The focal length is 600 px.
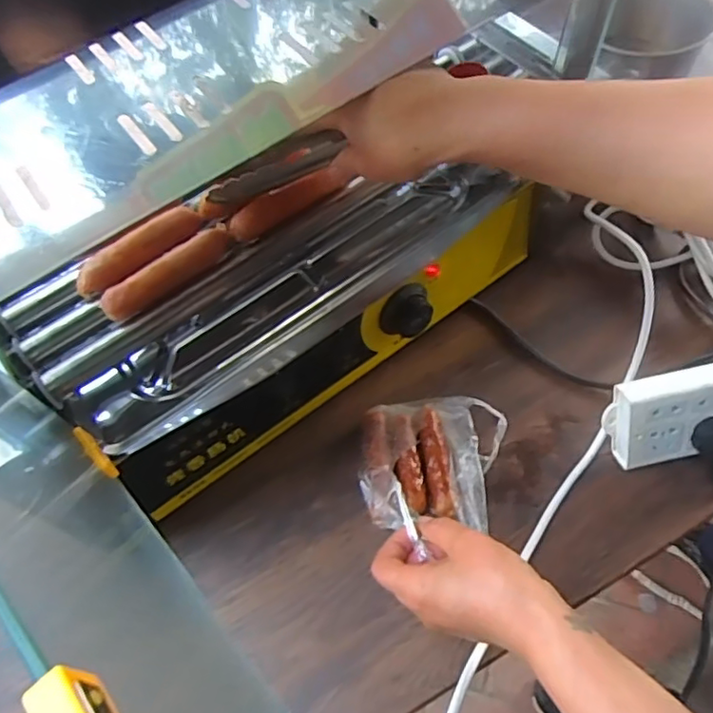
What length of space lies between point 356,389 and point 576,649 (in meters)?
0.321

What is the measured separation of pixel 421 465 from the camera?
0.558 metres

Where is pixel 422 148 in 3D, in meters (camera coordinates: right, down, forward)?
(0.039, -0.123, 0.356)

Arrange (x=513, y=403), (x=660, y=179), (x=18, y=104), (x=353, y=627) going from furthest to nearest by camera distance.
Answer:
1. (x=513, y=403)
2. (x=353, y=627)
3. (x=18, y=104)
4. (x=660, y=179)

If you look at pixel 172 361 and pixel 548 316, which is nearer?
pixel 172 361

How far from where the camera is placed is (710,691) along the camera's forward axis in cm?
57.4

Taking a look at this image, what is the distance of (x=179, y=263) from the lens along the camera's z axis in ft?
1.488

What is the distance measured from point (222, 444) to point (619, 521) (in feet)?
1.198

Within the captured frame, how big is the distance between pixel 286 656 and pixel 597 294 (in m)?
0.475

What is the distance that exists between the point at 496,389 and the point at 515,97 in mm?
328

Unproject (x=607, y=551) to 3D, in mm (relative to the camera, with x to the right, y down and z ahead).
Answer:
(224, 174, 535)

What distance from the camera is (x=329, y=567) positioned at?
53.9 cm

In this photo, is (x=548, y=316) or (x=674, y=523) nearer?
(x=674, y=523)

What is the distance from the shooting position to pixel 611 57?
0.630 m

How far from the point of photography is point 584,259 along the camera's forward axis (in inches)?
27.05

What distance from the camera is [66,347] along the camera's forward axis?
18.09 inches

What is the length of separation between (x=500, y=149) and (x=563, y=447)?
32.8cm

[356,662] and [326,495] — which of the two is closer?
[356,662]

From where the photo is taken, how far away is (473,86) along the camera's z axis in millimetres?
354

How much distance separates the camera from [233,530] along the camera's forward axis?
0.558m

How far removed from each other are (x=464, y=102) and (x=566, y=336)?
1.139ft

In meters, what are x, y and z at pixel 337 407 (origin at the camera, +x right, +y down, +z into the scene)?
(-0.019, 0.051, 0.601)

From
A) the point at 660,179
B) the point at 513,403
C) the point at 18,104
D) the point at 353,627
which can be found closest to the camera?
the point at 660,179
